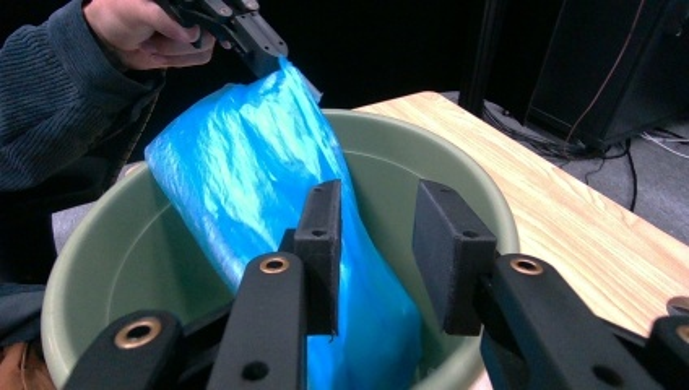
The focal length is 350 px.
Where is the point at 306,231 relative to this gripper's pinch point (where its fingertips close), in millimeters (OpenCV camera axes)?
(-17, 0, -36)

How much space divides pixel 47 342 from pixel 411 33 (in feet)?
4.893

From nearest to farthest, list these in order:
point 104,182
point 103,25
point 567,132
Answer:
point 103,25 < point 104,182 < point 567,132

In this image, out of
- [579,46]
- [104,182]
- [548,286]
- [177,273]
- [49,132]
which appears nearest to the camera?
[548,286]

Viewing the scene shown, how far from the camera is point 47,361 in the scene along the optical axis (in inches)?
4.92

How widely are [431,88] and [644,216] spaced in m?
0.951

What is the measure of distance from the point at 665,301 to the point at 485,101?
1489mm

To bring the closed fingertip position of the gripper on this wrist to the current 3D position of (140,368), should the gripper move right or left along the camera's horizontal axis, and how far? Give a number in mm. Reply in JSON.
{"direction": "left", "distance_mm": 36}

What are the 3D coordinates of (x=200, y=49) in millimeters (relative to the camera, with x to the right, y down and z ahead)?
(-110, -113, 270)

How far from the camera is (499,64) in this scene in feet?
4.928

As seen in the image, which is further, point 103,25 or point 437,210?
point 103,25

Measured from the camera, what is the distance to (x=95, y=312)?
0.159 m

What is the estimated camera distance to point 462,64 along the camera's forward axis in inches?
62.12

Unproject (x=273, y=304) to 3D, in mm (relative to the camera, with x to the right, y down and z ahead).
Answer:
(-11, 18, 58)

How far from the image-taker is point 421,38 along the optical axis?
1423mm

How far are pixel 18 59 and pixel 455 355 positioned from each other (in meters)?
0.371

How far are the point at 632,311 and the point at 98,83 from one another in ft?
1.726

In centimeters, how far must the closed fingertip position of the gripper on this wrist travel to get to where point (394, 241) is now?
17.0

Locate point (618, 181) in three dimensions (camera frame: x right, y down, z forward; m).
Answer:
(1.115, -0.059, 1.416)

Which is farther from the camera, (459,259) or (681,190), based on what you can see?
(681,190)

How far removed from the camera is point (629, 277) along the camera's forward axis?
0.365 m

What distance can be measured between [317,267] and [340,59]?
1.347 m

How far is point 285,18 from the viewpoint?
1.151m

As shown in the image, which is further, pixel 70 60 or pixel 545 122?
pixel 545 122

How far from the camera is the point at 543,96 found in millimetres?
1473

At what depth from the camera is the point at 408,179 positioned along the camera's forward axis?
0.820 feet

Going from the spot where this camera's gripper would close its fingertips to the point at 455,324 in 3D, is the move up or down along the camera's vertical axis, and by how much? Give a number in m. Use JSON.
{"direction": "down", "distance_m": 0.021}
